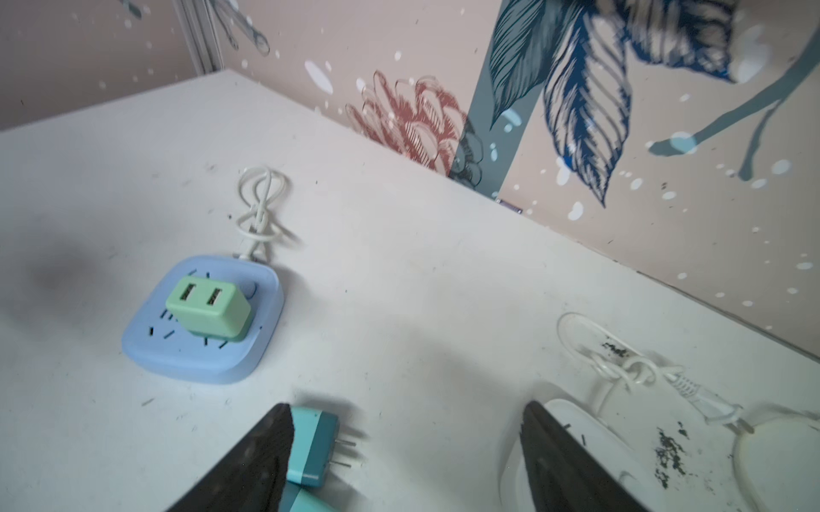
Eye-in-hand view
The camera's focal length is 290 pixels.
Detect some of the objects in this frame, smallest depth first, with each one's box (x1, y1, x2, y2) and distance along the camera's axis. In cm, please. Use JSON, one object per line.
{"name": "green USB charger", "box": [165, 276, 253, 341], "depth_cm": 19.3}
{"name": "teal plug adapter", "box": [287, 407, 355, 487], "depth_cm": 20.3}
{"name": "blue power strip", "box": [122, 256, 284, 384], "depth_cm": 21.9}
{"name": "white power strip", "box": [500, 398, 665, 512], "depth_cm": 22.2}

